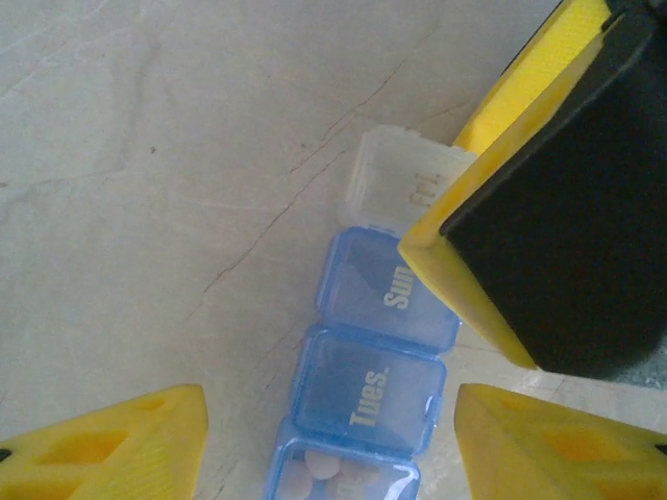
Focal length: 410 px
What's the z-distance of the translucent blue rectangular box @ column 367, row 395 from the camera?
0.11 m

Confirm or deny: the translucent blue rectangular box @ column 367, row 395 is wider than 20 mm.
yep

